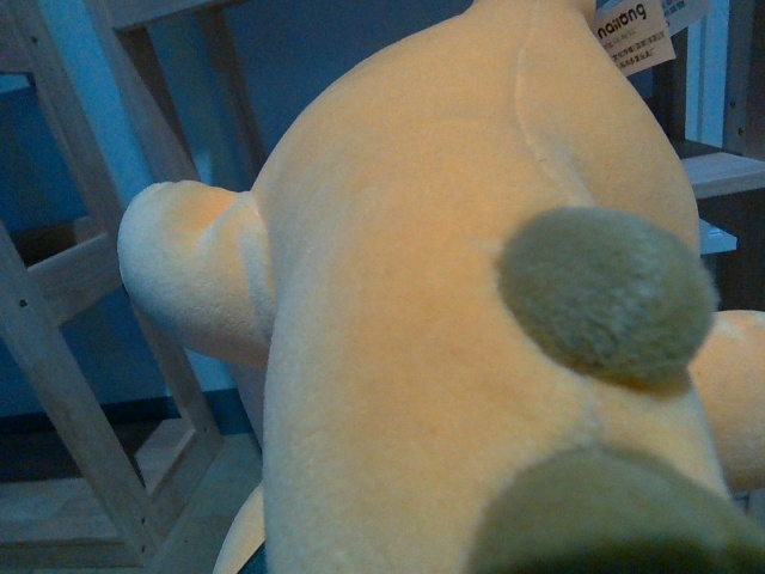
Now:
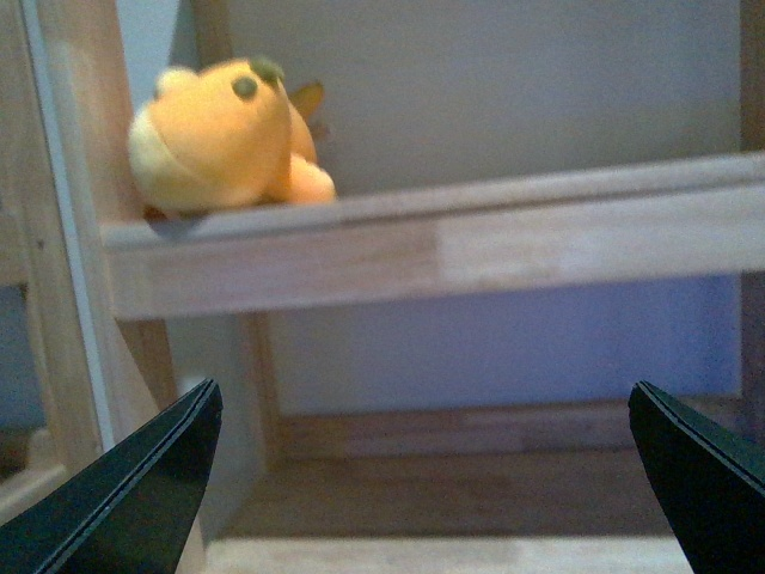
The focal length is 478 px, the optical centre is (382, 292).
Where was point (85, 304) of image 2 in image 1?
out of view
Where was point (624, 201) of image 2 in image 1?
out of view
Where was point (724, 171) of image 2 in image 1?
out of view
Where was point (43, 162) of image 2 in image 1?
out of view
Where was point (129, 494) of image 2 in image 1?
on the gripper
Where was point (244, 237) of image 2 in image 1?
out of view
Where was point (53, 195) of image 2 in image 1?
out of view
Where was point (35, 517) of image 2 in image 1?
on the gripper
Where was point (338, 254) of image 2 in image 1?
out of view
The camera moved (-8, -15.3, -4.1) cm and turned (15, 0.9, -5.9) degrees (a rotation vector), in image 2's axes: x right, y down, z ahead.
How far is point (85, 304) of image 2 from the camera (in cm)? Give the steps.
In image 1: out of view, so can't triangulate
Estimated depth ≈ 35.0 cm
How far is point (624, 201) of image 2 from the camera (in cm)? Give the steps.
In image 1: out of view, so can't triangulate
Estimated depth ≈ 29.2 cm
